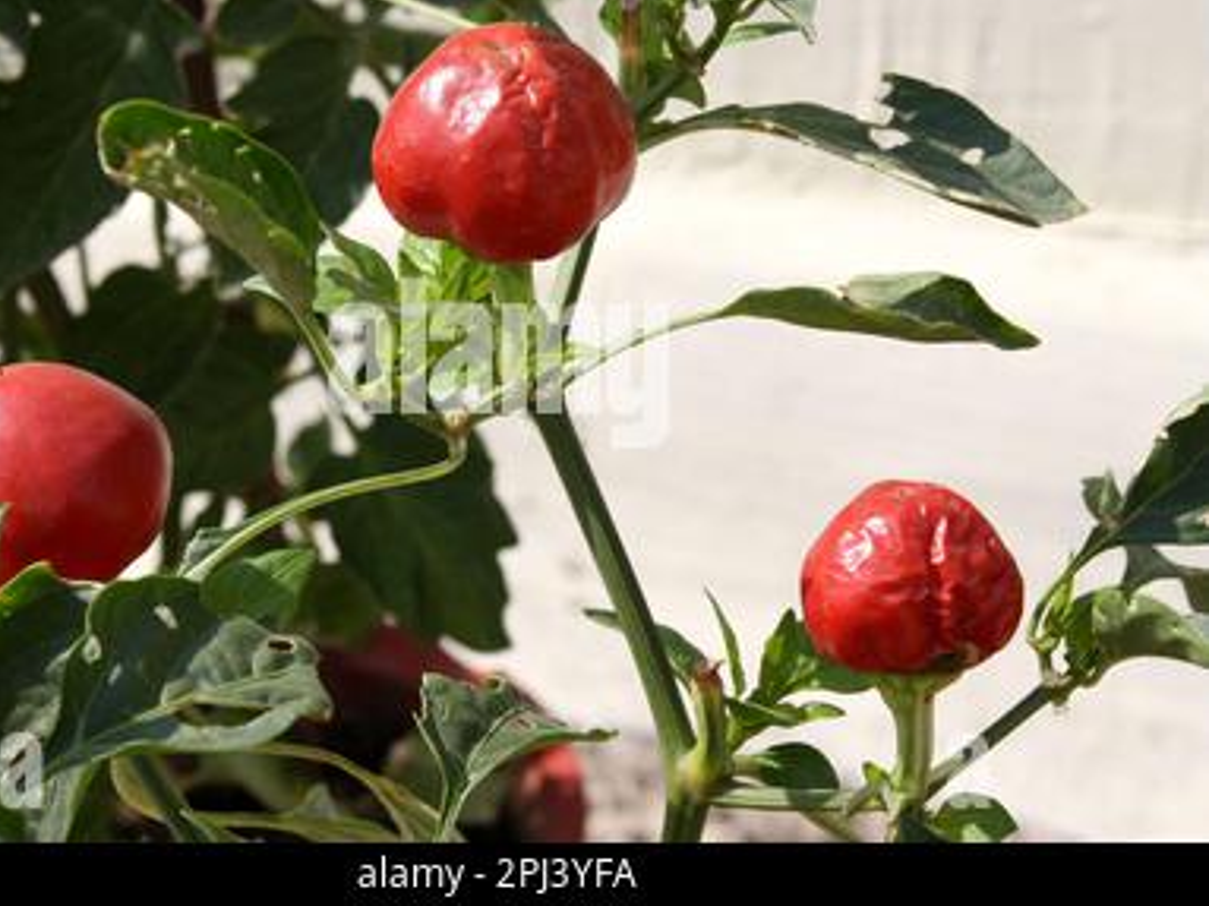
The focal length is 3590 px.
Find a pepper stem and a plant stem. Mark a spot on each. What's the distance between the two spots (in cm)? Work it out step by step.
Pepper stem: pixel (910, 749), depth ~ 53.5 cm
Plant stem: pixel (629, 617), depth ~ 53.7 cm
Offset across the image ~ 4.6 cm
Depth offset = 53.7 - 53.5 = 0.2 cm
Total distance = sqrt(offset across the image**2 + depth offset**2) = sqrt(4.6**2 + 0.2**2) = 4.6 cm
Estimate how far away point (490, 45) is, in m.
0.502
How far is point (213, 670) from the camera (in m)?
0.484
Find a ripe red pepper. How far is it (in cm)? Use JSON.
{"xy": [506, 143], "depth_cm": 49.6}
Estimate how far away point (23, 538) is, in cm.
51.0
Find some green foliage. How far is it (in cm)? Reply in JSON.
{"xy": [917, 149], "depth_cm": 54.7}
